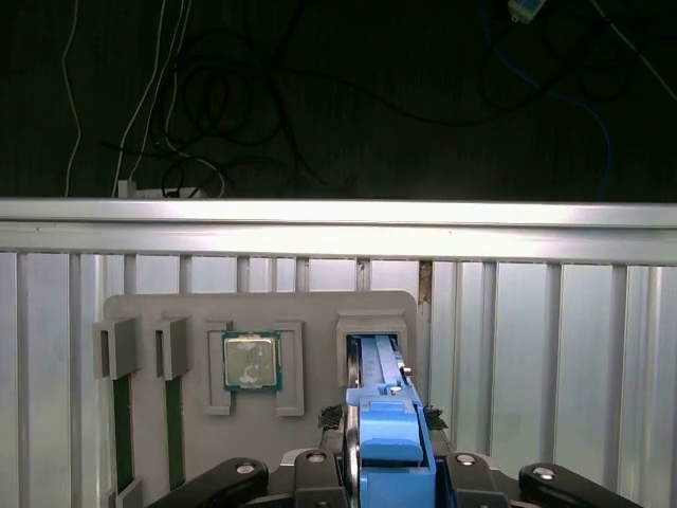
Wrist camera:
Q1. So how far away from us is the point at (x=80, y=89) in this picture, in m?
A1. 1.165 meters.

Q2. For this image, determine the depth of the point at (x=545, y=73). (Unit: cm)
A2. 104.3 centimeters.

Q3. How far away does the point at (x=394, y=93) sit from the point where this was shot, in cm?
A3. 107.5 centimeters.

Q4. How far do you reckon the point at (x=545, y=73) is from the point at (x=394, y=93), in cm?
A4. 38.1 centimeters.

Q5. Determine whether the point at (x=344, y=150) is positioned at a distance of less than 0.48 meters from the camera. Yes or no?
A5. No.

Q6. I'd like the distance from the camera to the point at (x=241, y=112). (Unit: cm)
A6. 111.7 centimeters.

